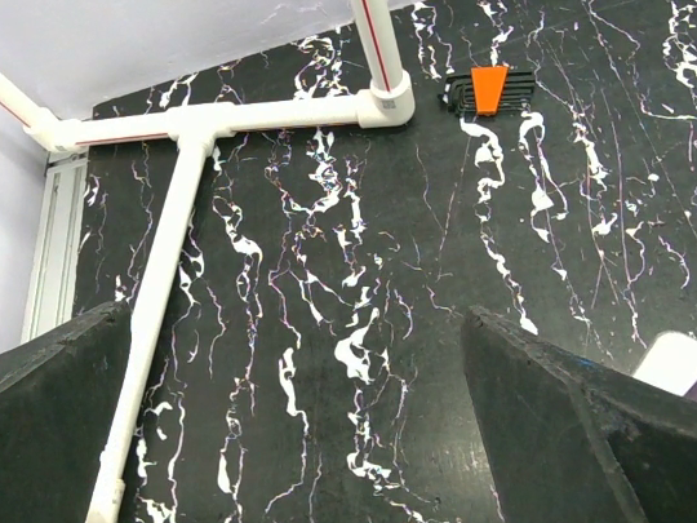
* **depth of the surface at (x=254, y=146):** 0.532 m
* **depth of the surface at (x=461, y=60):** 0.519 m
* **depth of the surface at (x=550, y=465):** 0.100 m
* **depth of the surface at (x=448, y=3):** 0.552 m
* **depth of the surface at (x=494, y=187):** 0.457 m
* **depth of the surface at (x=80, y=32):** 0.537 m
